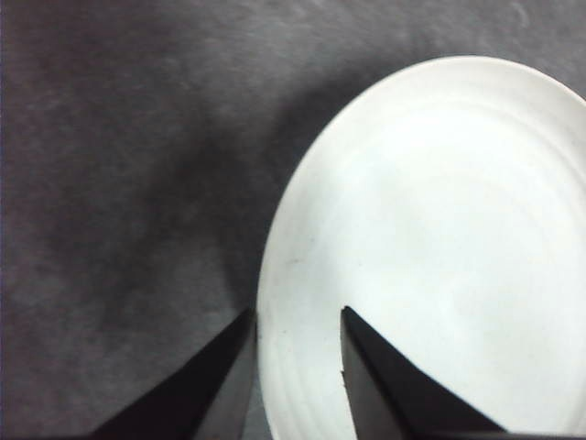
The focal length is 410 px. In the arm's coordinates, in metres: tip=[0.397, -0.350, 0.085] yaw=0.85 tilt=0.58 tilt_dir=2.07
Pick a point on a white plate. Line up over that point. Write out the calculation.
White plate: pixel (430, 238)
Going straight down, the gripper lands at: (289, 317)
Error right in the image ≈ 0.067 m
Error up in the image ≈ 0.032 m
Image right, in the arm's axes = (cos(yaw), sin(yaw)) = (cos(0.85), sin(0.85)) = (0.660, 0.751)
Image up, in the arm's axes = (-sin(yaw), cos(yaw)) = (-0.751, 0.660)
Move = error right × image right + error up × image up = 0.067 × (0.660, 0.751) + 0.032 × (-0.751, 0.660) = (0.020, 0.071) m
Target = tip + move = (0.397, -0.350) + (0.020, 0.071) = (0.417, -0.279) m
Length of the move = √(0.020² + 0.071²) = 0.074 m
Lined up to begin with (within 0.02 m)? 0.074 ≥ 0.02, so no
